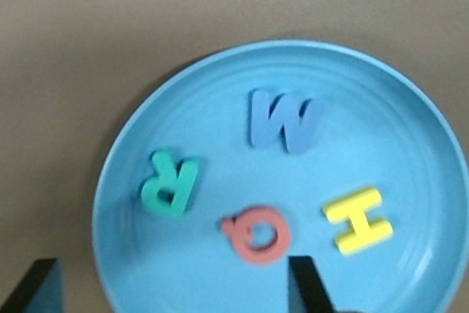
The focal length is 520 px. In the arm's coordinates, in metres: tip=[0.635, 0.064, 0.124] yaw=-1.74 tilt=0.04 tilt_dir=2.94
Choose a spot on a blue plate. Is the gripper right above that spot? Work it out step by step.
Blue plate: at (388, 150)
Spot straight below the gripper: (186, 164)
Offset right in the image ~ 0.109 m
Offset up in the image ~ 0.005 m
Image right, in the arm's axes = (cos(yaw), sin(yaw)) = (cos(-1.74), sin(-1.74)) = (-0.168, -0.986)
Image up, in the arm's axes = (-sin(yaw), cos(yaw)) = (0.986, -0.168)
Move = offset right * image right + offset up * image up = 0.109 * (-0.168, -0.986) + 0.005 * (0.986, -0.168) = (-0.013, -0.108) m
Target = tip + move = (0.635, 0.064) + (-0.013, -0.108) = (0.622, -0.044) m
Length of the move = sqrt((-0.013)**2 + (-0.108)**2) = 0.109 m
Lined up (within 0.02 m)? 0.109 >= 0.02, so no
